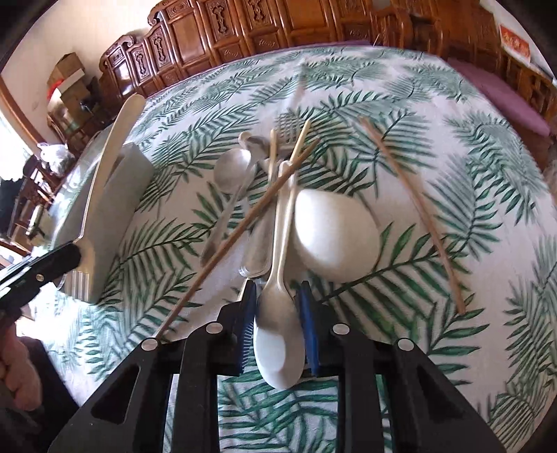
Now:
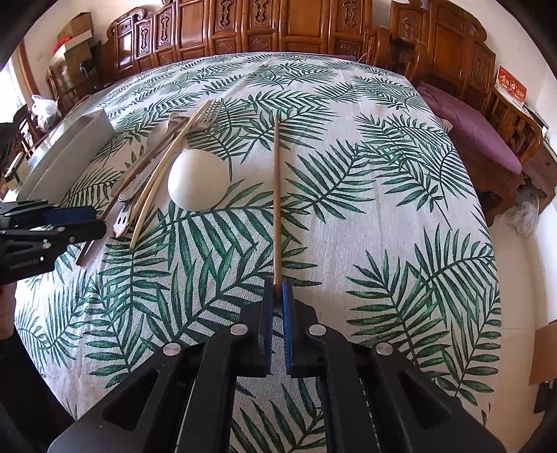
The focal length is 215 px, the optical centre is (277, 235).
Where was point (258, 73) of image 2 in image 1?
[305, 73]
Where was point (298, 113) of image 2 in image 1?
[394, 122]
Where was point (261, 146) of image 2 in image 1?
[384, 173]
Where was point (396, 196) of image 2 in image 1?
[512, 214]
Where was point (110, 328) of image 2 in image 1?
[271, 440]
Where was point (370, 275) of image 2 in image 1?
[514, 302]
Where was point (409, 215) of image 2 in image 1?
[523, 233]
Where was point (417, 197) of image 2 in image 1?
[523, 210]
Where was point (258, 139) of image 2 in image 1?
[376, 163]
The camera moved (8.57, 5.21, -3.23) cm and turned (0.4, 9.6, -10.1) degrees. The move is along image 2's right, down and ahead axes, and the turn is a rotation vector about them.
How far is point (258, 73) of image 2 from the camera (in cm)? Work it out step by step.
Same point in image 1: (305, 73)
Lens distortion: too large to triangulate
Depth by eye ≈ 33.5 cm
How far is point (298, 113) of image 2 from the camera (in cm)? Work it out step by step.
Same point in image 1: (394, 122)
Lens distortion: too large to triangulate
Depth by eye ≈ 23.6 cm
